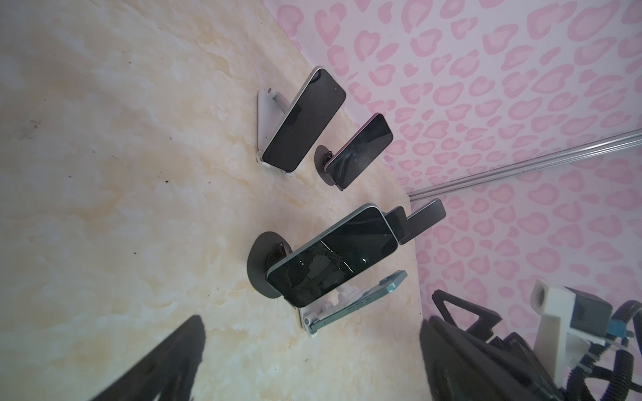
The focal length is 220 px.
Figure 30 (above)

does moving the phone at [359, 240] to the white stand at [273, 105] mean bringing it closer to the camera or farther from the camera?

farther

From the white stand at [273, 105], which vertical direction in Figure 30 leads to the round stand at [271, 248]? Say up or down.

down

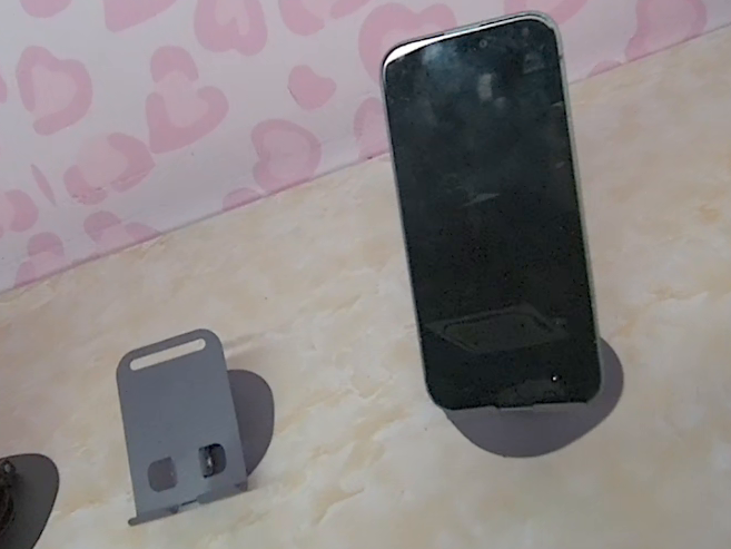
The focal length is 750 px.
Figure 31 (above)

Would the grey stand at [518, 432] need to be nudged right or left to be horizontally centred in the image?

left

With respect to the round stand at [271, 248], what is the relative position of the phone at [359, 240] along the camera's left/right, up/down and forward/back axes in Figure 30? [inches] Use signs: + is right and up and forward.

[4.4, 0.9, -3.0]

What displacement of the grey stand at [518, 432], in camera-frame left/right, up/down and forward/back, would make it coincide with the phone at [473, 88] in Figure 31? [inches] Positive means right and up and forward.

[-1.2, 5.4, -1.7]

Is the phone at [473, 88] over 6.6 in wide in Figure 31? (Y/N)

N

